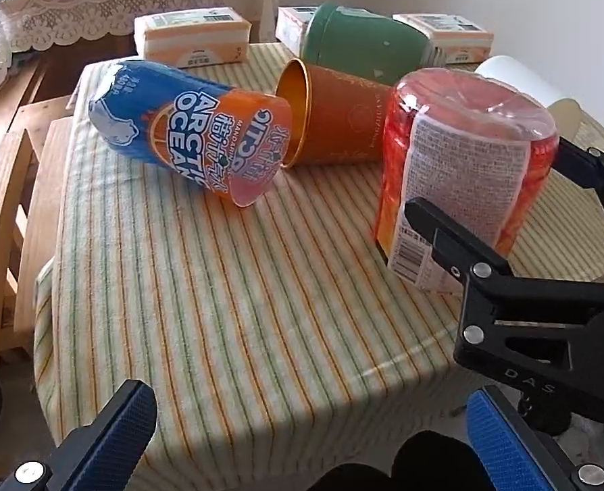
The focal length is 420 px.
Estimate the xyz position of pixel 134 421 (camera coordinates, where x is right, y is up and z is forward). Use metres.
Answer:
(-0.044, -0.045, 0.094)

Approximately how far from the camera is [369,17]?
13.13 inches

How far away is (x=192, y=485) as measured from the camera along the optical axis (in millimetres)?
172

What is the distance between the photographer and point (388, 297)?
216 millimetres

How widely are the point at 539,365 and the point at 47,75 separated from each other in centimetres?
147.0

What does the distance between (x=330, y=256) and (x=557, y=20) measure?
115.9 cm

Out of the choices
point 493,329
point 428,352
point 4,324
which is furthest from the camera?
point 4,324

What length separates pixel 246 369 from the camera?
178mm

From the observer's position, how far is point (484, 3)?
1123 millimetres

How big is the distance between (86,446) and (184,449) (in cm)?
8.5

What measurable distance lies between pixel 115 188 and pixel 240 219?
89 mm

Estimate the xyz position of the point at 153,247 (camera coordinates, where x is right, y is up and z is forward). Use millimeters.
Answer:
(-83, -1, 221)

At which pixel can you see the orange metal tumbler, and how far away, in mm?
(330, 119), 239 mm

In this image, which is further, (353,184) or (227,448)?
(353,184)

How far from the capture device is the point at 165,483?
0.161 m

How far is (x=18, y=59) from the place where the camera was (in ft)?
3.615

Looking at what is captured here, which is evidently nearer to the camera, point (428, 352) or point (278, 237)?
point (428, 352)

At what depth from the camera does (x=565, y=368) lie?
0.397ft

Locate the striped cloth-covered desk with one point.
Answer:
[242,292]
